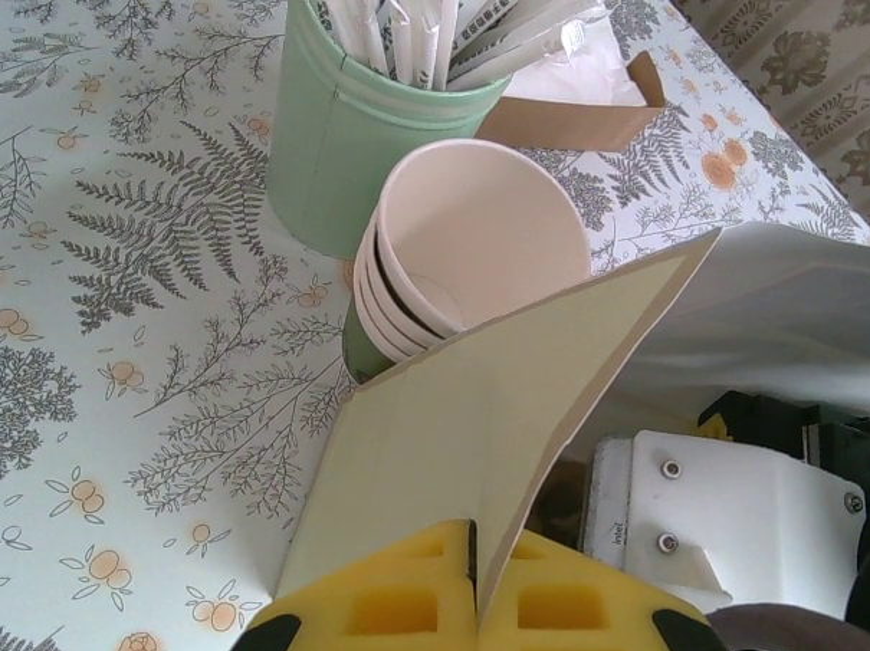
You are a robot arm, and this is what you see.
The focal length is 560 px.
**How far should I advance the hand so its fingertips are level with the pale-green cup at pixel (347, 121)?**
Approximately 7.6 inches.

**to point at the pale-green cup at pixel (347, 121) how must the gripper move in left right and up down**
Move 2.1 inches left and 2.1 inches up.

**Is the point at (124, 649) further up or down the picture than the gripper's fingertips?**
In the picture, the point at (124, 649) appears further down.

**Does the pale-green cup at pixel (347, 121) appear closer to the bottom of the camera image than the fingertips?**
No.

